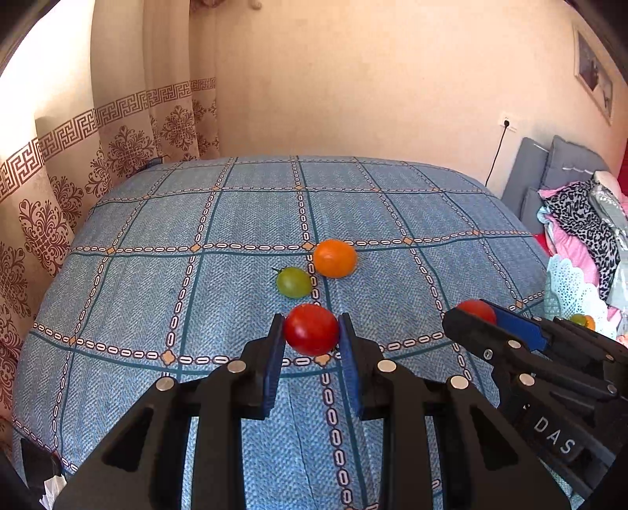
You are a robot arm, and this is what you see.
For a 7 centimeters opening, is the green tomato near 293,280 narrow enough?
yes
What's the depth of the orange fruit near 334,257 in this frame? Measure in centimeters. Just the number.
22.2
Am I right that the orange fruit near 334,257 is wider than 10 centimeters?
no
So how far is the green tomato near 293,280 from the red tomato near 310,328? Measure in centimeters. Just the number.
10.3
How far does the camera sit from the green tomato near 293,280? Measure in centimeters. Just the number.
20.8
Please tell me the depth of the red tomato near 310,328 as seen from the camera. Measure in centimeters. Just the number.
10.7
